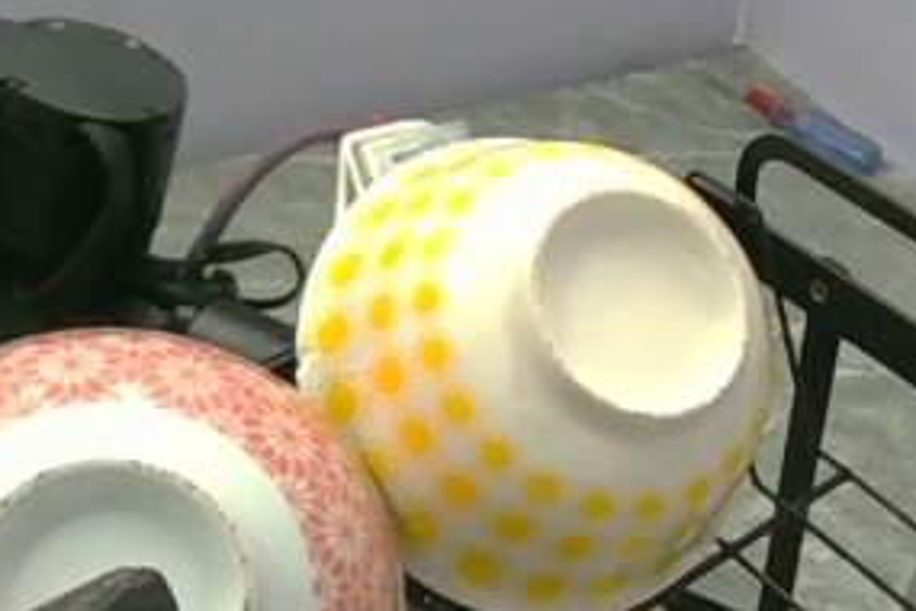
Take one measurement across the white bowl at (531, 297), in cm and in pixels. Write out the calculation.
Real size: about 11.0 cm
Edge pixels: (427, 158), (673, 577)
Size in the image = sqrt((673 - 427)^2 + (577 - 158)^2) = 486 px
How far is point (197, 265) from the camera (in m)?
0.46
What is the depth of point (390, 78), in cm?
89.4
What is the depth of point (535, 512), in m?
0.30
